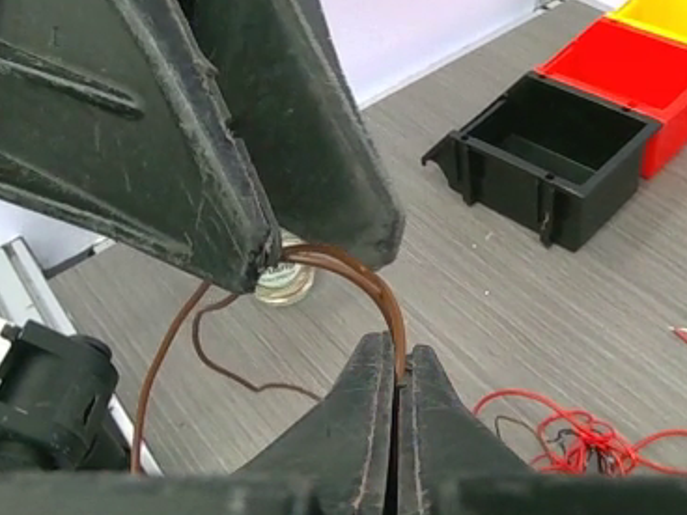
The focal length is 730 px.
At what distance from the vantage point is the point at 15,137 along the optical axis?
15.2 cm

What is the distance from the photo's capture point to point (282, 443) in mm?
93

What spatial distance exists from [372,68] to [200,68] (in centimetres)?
77.6

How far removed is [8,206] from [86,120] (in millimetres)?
652

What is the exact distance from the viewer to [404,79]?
2.769 ft

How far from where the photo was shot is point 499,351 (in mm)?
561

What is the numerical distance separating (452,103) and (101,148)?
0.691m

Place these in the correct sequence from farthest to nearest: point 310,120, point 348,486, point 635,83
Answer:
point 635,83
point 310,120
point 348,486

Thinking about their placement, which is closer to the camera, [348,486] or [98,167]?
[348,486]

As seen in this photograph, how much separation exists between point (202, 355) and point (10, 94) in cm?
47.3

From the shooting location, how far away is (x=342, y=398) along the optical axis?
0.110m

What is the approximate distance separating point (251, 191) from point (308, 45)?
0.156 ft

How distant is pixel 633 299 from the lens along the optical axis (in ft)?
1.878

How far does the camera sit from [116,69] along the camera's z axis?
134mm

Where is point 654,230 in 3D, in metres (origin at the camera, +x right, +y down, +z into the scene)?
(0.273, -0.024, 0.620)

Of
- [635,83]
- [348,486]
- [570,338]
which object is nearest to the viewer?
[348,486]

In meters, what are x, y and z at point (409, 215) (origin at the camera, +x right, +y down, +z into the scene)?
(0.063, -0.039, 0.682)

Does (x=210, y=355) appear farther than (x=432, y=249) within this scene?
No

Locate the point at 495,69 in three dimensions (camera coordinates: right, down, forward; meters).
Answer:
(0.174, -0.214, 0.827)

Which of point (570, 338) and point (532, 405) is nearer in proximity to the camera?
point (532, 405)

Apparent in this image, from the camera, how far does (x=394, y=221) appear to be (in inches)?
5.93

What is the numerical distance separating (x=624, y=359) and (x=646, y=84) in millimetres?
329

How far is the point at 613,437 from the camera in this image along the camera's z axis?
0.487m
